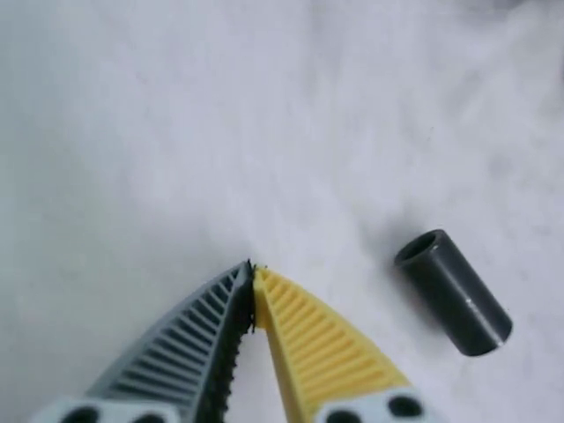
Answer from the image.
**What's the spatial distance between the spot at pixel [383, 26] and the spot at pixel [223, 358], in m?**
0.105

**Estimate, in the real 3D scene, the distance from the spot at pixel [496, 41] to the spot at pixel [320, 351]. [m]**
0.105

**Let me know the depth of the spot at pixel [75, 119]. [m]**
0.129

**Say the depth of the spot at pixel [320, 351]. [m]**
0.093

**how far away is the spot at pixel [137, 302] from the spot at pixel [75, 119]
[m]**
0.063

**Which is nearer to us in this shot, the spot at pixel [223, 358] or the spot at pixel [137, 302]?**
spot at pixel [223, 358]

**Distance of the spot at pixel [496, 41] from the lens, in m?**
0.121

